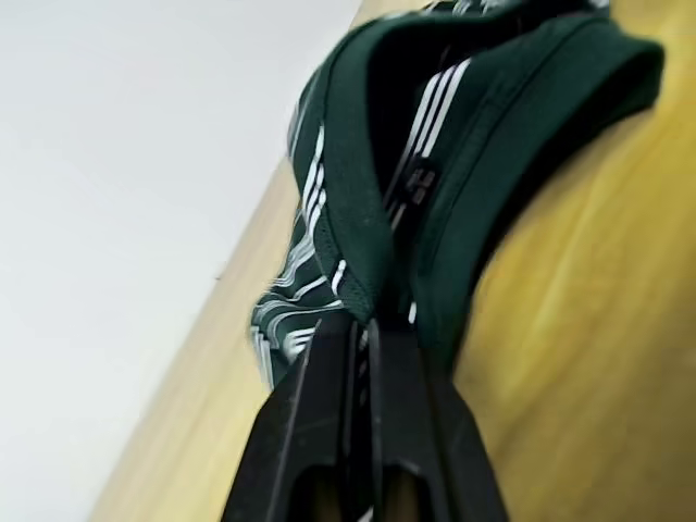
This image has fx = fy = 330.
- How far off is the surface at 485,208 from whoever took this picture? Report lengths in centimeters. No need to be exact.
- around 12 cm
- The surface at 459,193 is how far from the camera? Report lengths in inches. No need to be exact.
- around 5 in
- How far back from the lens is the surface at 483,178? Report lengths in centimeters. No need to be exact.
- around 12 cm
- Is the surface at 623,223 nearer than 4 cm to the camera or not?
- no
